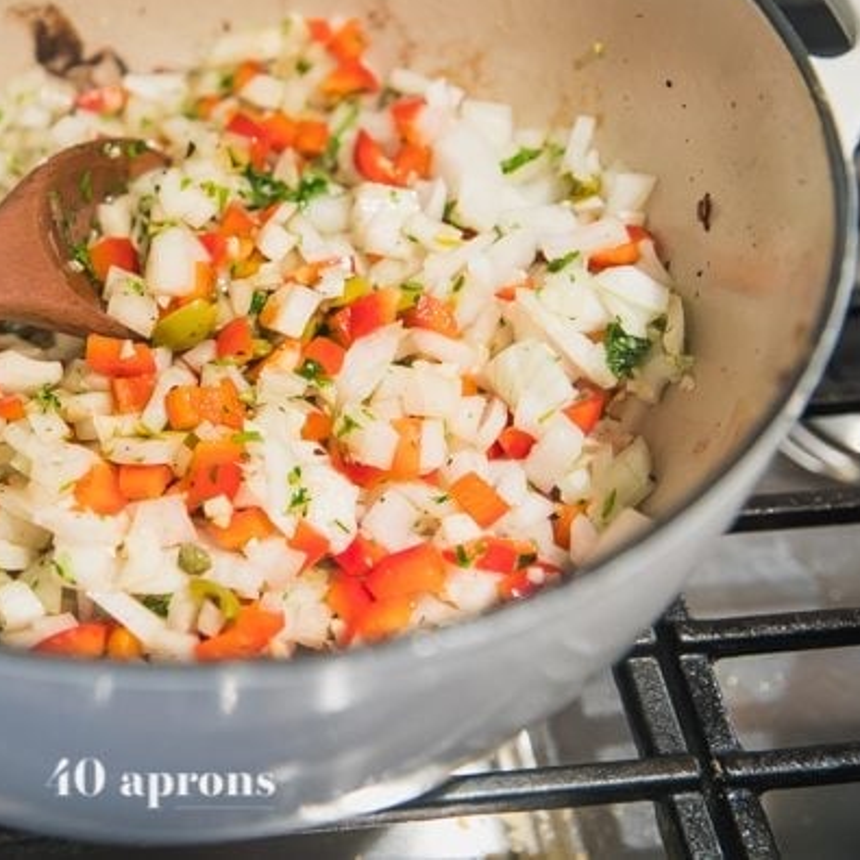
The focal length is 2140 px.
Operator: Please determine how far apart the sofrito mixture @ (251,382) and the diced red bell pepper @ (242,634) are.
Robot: 6.6 centimeters
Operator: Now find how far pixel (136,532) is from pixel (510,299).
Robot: 10.4 centimeters
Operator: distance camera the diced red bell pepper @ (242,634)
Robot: 40.9 centimeters
